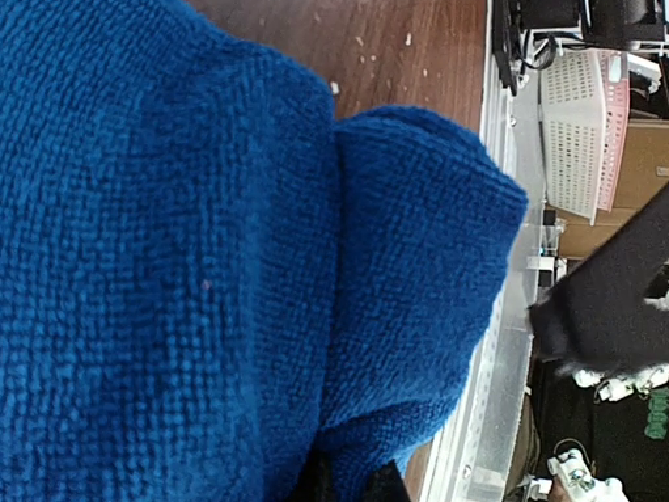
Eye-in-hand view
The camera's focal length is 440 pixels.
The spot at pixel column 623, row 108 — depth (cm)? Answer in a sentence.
From where the picture was taken, the spot at pixel column 623, row 108 is about 57.1 cm away.
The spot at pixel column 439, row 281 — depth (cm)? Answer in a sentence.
From where the picture was taken, the spot at pixel column 439, row 281 is about 7.7 cm away.
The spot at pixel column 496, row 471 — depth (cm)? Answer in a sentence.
From where the picture was taken, the spot at pixel column 496, row 471 is about 46.4 cm away.
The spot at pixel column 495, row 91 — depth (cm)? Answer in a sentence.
From where the picture was taken, the spot at pixel column 495, row 91 is about 30.6 cm away.
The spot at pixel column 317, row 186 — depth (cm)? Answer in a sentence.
From where the picture was taken, the spot at pixel column 317, row 186 is about 7.0 cm away.
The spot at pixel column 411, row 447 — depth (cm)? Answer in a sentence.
From where the picture was taken, the spot at pixel column 411, row 447 is about 8.4 cm away.
